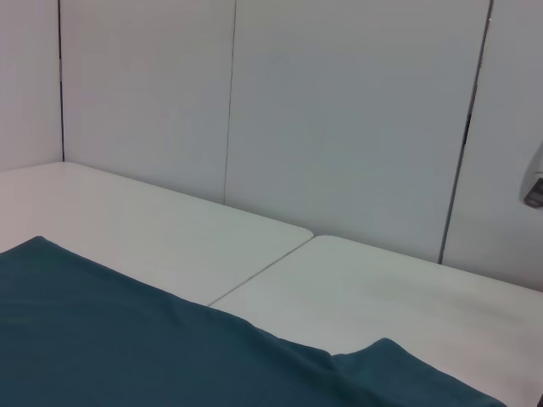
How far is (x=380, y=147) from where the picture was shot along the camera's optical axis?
786mm

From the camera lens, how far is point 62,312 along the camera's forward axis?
53.0cm

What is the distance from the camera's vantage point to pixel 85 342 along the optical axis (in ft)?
1.591

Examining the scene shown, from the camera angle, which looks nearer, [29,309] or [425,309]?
[29,309]

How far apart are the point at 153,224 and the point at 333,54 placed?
382mm

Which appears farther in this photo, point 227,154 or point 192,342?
point 227,154

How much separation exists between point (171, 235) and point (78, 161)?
430 mm

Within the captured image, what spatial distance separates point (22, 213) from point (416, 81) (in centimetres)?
61.7

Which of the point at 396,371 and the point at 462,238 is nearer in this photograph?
the point at 396,371

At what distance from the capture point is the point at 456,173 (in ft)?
2.428

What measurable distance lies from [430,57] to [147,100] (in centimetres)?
51.9

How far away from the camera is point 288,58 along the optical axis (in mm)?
826

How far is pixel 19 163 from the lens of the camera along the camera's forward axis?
1.018 meters

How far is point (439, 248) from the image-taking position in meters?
0.776

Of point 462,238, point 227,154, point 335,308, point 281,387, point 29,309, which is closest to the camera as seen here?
point 281,387

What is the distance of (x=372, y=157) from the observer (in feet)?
2.608

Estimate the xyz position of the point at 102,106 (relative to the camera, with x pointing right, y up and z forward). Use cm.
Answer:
(-32.5, 20.0, 103.1)

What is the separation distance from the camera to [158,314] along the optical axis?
542 mm

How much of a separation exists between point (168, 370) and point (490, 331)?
0.366 metres

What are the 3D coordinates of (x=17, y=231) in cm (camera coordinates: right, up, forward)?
(-34.6, -3.5, 72.7)

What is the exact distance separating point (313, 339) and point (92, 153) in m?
0.717

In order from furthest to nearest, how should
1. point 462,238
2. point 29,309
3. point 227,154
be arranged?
point 227,154 > point 462,238 > point 29,309

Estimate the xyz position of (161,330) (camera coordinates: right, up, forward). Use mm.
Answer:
(-104, -123, 515)
